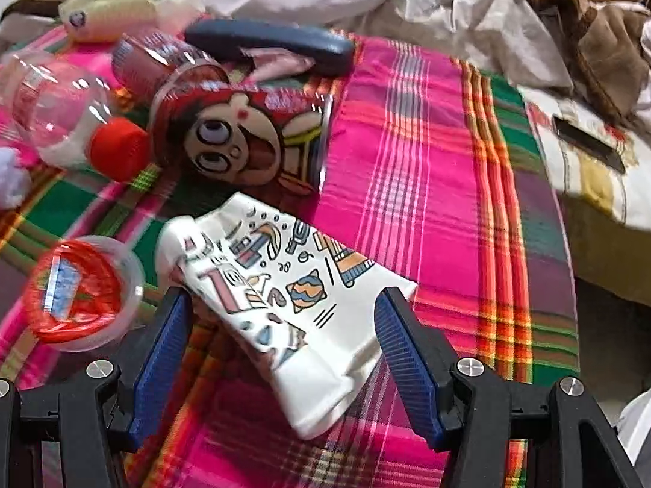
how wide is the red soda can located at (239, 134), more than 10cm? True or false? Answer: false
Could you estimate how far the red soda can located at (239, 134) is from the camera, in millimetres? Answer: I'd estimate 161mm.
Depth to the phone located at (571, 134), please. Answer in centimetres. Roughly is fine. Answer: I'd estimate 47cm.
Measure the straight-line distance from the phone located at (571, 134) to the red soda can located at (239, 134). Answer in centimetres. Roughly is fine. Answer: Somewhere around 59cm.
